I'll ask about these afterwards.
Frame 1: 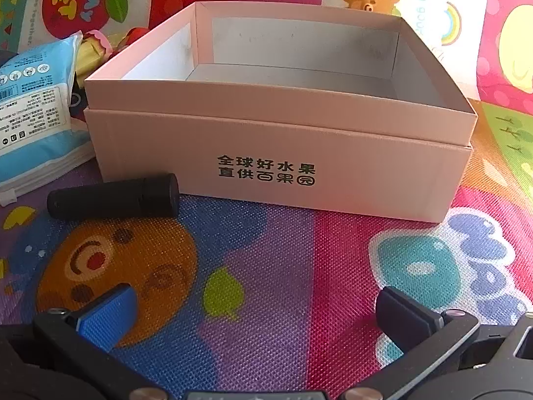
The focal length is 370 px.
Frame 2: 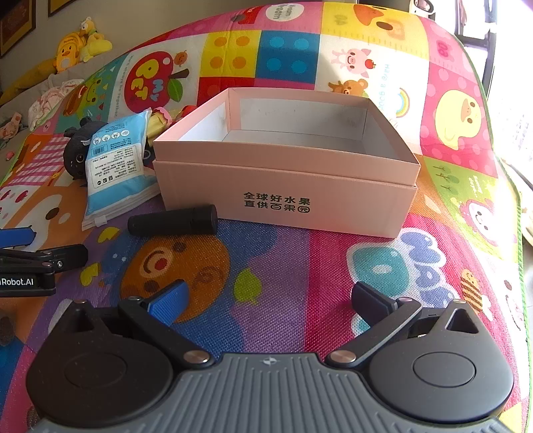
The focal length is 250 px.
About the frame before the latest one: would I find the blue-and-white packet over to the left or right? left
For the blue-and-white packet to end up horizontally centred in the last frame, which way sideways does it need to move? right
